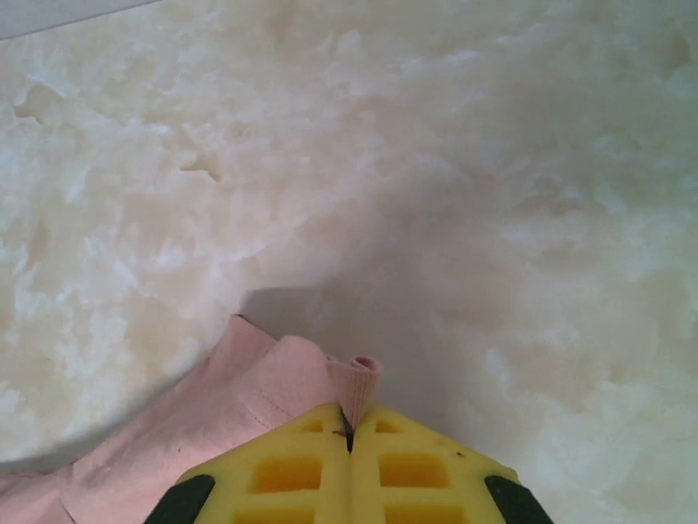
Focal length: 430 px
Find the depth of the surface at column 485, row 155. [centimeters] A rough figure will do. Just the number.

19

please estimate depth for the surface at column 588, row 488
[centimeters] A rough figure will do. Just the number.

16

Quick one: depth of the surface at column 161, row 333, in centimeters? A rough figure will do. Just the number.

23

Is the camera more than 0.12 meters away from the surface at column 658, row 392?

yes

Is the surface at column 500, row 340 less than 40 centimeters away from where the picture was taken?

yes

